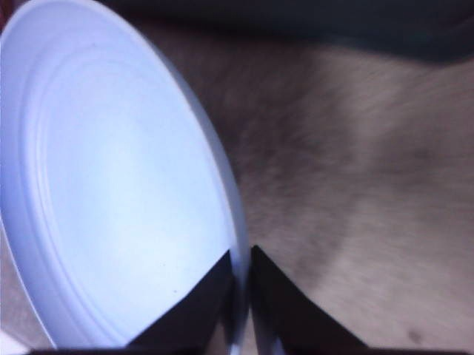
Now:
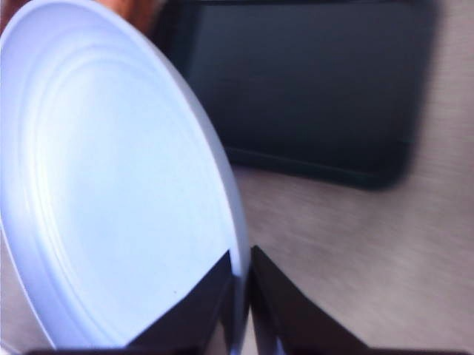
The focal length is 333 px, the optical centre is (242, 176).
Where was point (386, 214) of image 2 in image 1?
[440, 111]
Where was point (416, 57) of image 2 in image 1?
out of view
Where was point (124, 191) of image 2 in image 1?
out of view
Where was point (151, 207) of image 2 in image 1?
out of view
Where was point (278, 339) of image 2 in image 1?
on the gripper
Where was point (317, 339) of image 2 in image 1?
on the gripper
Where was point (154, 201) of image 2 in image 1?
out of view
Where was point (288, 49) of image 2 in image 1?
out of view
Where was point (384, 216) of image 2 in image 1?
[435, 114]
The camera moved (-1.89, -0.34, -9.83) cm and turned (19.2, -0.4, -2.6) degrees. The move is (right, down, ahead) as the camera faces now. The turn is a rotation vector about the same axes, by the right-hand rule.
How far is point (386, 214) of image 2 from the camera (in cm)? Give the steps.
Same point in image 1: (440, 111)
Lens distortion: small
With the camera's turn undone = (440, 111) rotated by (-19.2, 0.4, 2.6) degrees = (443, 233)
Parallax in x = 443 - 386 = 57 px
Pixels from centre = 443 - 242 = 201 px
Depth = (focal length * move right - pixels from centre * move ahead) / parallax = (333 * (-1.89) - 201 * (-9.83)) / 57 = (-629.37 - (-1975.83)) / 57 = 1346.46 / 57 = 23.6 cm
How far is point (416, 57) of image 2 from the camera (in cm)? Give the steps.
Same point in image 1: out of view, so can't triangulate
Estimated depth: about 25.1 cm
